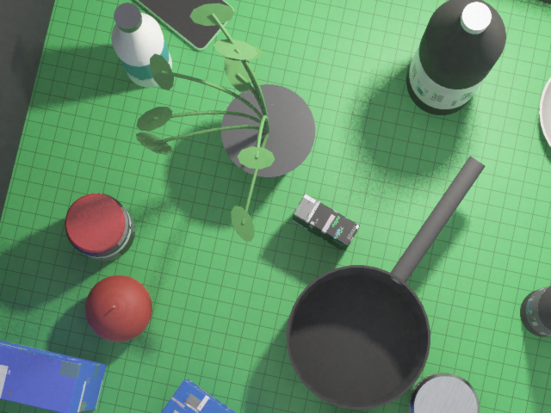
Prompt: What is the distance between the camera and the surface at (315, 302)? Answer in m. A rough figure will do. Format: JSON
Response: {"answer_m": 1.6}

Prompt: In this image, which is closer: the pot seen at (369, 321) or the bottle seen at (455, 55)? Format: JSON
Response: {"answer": "bottle"}

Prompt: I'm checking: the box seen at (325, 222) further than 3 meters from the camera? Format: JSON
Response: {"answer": false}

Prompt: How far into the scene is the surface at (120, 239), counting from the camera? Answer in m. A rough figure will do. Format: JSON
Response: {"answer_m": 1.6}

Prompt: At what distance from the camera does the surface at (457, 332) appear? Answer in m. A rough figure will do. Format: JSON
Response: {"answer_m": 1.6}

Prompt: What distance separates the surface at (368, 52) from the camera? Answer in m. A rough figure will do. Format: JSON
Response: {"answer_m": 1.7}

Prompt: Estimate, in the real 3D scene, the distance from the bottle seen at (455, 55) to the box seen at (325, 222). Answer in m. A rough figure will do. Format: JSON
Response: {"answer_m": 0.3}

